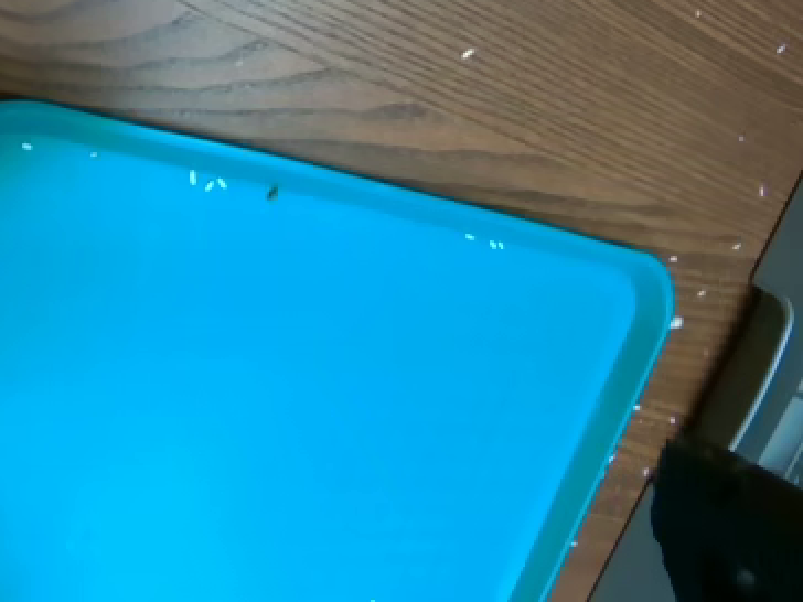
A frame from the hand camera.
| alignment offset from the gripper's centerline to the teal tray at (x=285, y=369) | Left 1.5 cm / down 14.8 cm |
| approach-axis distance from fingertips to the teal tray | 20.3 cm |
